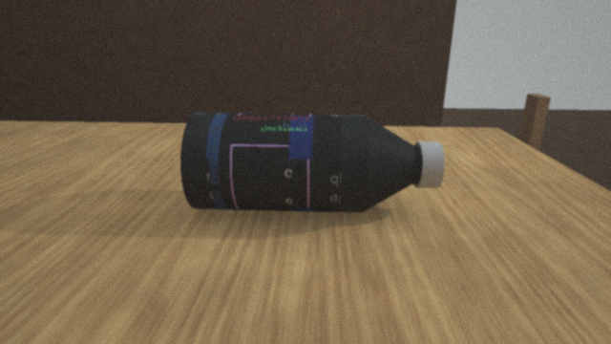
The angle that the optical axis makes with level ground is 20 degrees.
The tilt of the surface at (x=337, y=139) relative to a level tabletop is 46 degrees.
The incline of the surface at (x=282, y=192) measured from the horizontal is 74 degrees.
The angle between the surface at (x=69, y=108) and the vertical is 0 degrees.
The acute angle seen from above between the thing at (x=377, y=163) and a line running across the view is 3 degrees.
